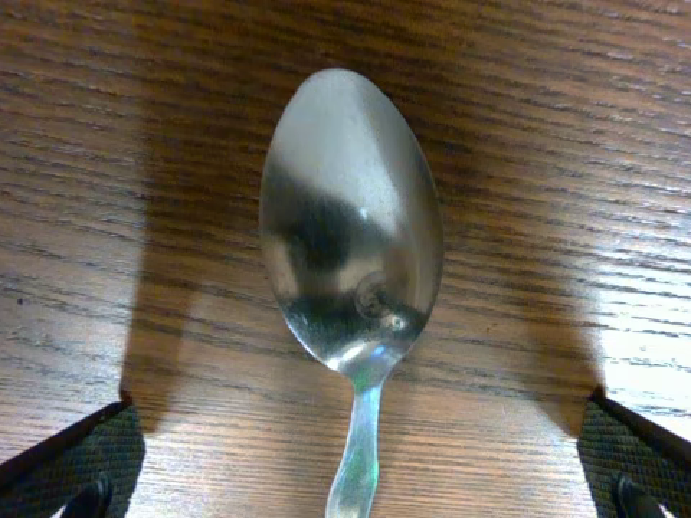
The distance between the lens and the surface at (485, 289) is 8.0 centimetres.
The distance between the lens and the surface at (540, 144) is 6.8 centimetres.
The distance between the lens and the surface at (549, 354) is 8.6 centimetres.
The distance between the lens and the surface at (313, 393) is 9.3 centimetres.
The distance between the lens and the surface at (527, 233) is 7.5 centimetres.
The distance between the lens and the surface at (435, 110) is 6.6 centimetres.
